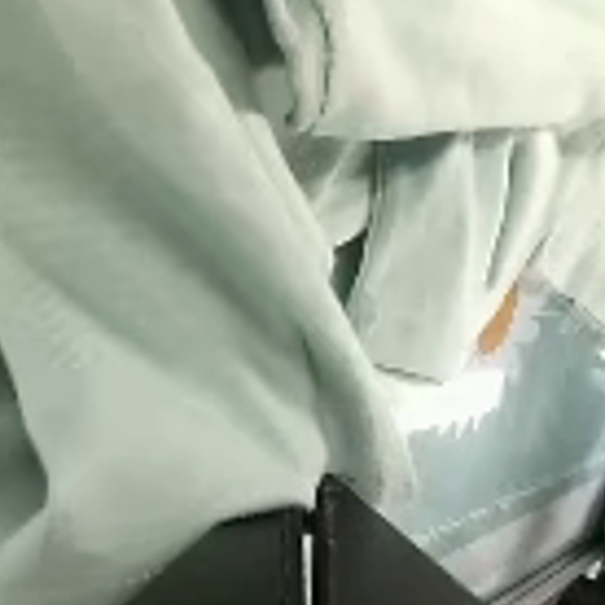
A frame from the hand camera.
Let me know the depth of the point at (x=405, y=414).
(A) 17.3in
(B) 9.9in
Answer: (A) 17.3in
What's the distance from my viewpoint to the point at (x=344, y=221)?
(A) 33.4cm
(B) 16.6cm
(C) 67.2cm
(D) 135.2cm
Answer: (A) 33.4cm
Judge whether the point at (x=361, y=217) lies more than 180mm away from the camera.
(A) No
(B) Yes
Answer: (B) Yes
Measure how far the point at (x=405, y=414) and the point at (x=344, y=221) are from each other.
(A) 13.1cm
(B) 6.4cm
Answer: (A) 13.1cm
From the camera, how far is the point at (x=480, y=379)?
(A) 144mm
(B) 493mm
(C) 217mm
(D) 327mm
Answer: (B) 493mm
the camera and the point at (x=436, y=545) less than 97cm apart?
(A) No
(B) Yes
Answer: (B) Yes
